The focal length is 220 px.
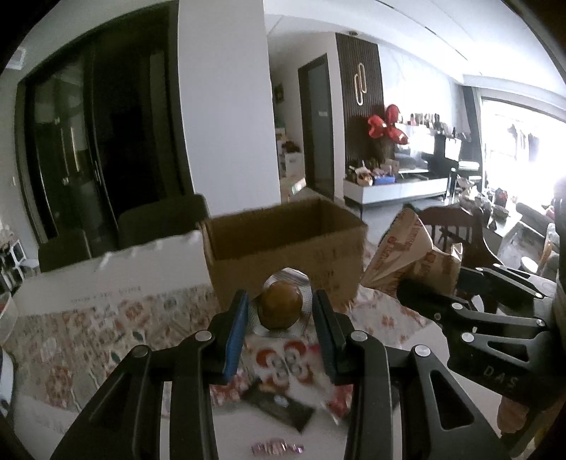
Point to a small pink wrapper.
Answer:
(278, 448)

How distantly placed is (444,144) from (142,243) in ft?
13.03

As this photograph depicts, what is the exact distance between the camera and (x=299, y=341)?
30.6 cm

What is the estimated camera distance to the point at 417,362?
0.06 meters

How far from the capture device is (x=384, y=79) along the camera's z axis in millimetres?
2028

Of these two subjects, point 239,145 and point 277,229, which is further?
point 239,145

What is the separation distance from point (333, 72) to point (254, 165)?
1.83 m

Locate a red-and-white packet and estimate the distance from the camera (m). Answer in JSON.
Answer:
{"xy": [287, 361], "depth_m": 0.277}

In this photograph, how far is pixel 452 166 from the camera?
8.313 feet

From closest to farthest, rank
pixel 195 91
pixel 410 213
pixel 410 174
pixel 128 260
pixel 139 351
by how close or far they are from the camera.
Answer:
pixel 139 351, pixel 410 213, pixel 128 260, pixel 195 91, pixel 410 174

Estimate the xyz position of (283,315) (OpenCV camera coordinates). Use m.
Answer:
(0.001, 0.040, 0.112)

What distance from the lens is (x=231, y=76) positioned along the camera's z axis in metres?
1.06

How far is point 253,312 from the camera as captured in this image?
0.12m

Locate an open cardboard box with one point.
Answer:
(283, 243)

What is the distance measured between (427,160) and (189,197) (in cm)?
363.2

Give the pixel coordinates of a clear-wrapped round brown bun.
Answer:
(280, 308)

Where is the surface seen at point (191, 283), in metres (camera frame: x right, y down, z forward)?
(-0.197, 0.095, 0.446)

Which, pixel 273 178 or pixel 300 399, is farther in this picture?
pixel 273 178

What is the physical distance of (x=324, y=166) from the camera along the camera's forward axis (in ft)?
10.04

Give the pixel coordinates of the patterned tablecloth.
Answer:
(88, 329)

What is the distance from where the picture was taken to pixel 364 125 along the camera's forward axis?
7.400ft

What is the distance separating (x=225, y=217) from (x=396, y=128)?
8.684 ft

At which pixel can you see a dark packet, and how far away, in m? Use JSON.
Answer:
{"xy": [283, 403], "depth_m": 0.212}
